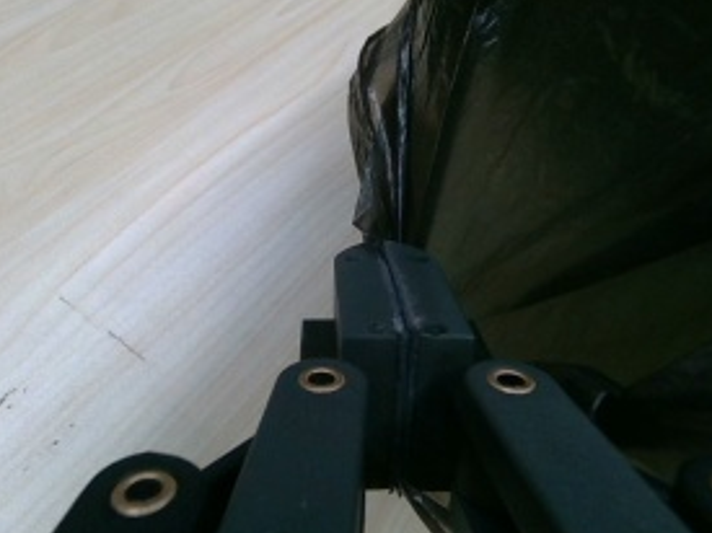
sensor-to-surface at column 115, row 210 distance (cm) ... 25.2
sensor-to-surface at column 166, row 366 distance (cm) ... 21.7
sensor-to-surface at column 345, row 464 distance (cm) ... 5.8
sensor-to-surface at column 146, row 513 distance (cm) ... 5.4
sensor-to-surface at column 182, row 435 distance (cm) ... 20.4
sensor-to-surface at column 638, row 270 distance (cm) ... 9.0
